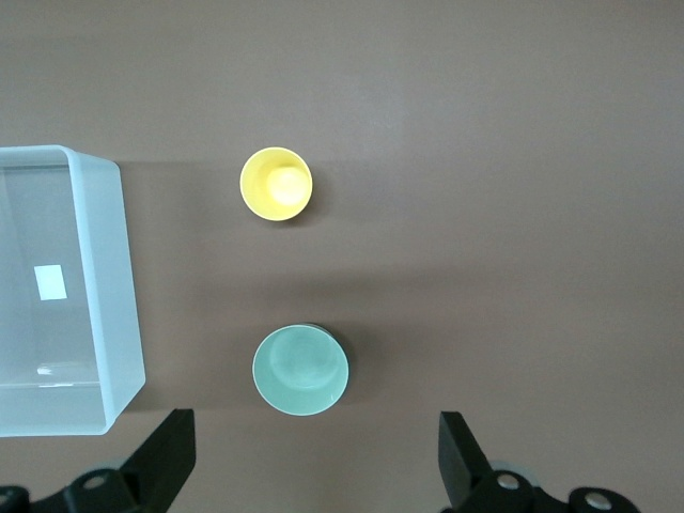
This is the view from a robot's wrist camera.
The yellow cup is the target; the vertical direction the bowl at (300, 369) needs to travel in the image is up.
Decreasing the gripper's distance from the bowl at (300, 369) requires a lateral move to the left.
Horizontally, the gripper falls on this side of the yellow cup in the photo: right
